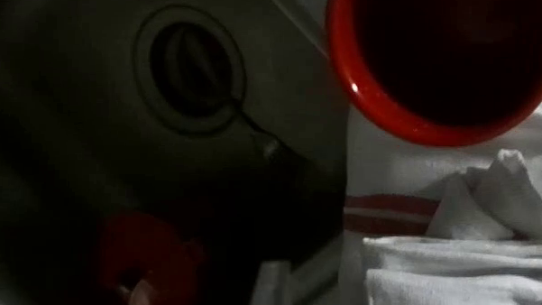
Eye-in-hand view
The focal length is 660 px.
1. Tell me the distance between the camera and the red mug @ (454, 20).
roughly 11.2 in
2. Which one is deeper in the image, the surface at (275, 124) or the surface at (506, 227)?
the surface at (275, 124)
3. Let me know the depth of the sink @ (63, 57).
roughly 26.2 in
